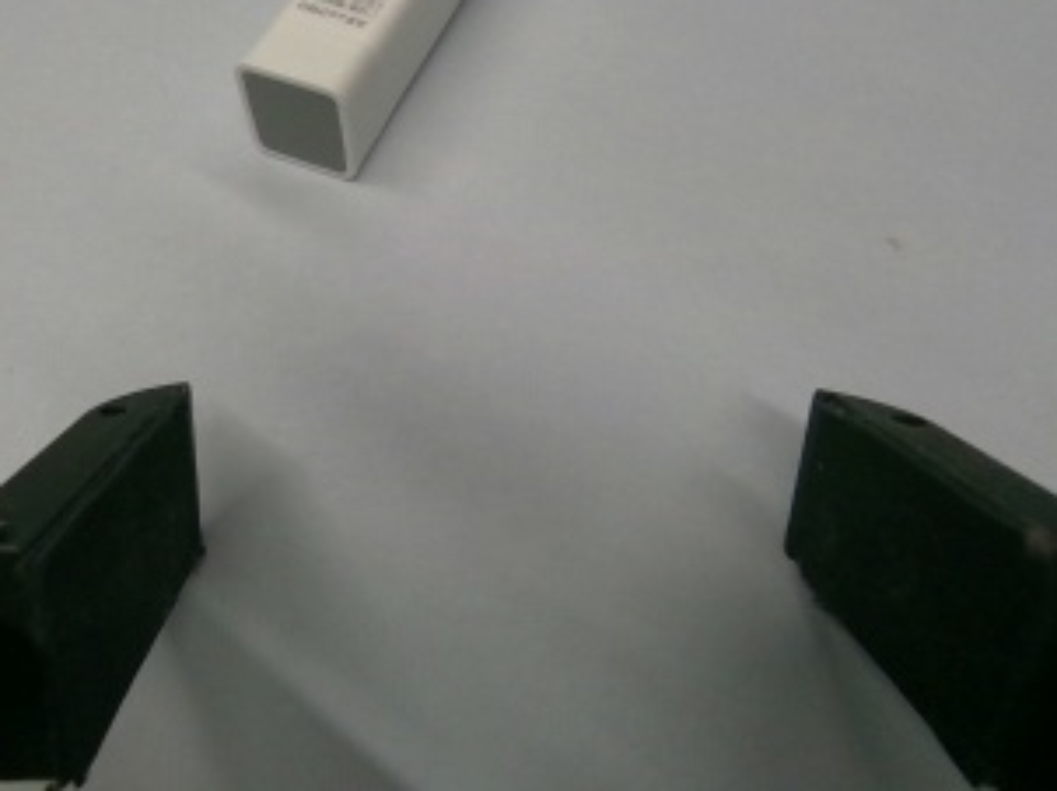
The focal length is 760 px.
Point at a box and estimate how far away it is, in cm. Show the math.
Location: (351, 47)
Edges: (295, 1), (415, 74)
Span in the image = √((415 - 295)² + (74 - 1)²) = 140 px
Physical span ≈ 2.3 cm
Depth = focal length · physical span / span in the image = 760 · 2.3 / 140 = 12.5 cm
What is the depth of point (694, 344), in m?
0.115
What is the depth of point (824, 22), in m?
0.150
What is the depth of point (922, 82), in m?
0.142
